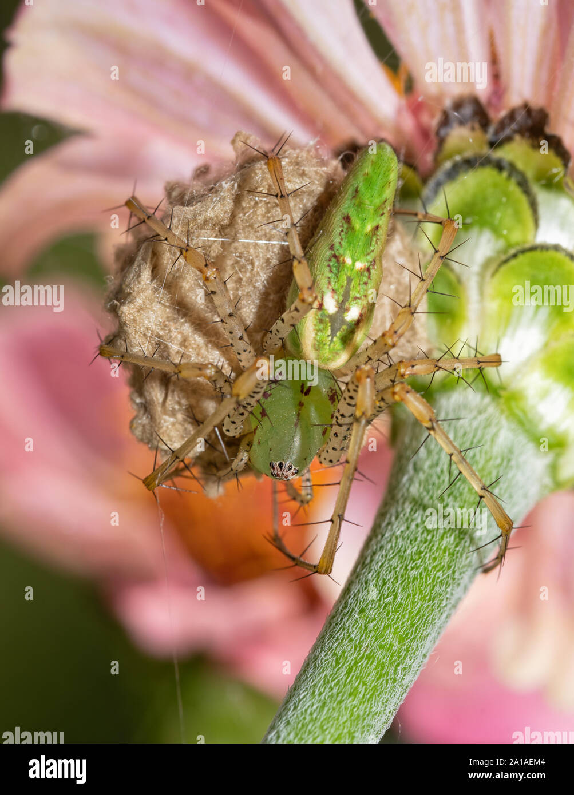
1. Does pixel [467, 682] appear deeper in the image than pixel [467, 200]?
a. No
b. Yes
b
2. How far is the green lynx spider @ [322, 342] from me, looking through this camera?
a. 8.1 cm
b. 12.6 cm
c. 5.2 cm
a
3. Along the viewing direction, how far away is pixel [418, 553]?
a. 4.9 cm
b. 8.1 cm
b
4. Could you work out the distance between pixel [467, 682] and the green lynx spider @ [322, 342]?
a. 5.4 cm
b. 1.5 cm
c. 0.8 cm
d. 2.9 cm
a
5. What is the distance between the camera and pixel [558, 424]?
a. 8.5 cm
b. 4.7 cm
a
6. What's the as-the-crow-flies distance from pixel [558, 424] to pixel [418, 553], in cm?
1.5 cm
